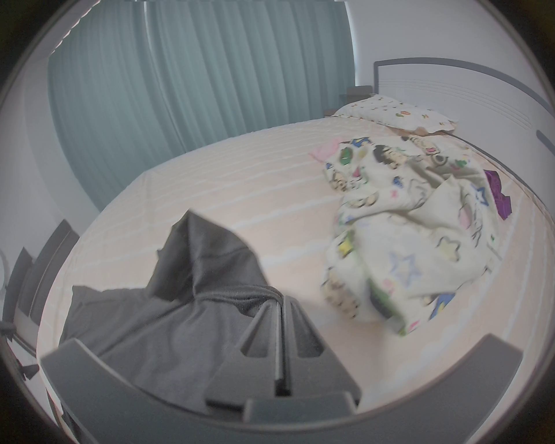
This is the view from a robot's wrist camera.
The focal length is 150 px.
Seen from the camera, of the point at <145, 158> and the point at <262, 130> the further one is the point at <145, 158>.
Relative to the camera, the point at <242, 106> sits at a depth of 41.5 inches.
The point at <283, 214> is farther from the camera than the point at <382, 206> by 4.4 inches.
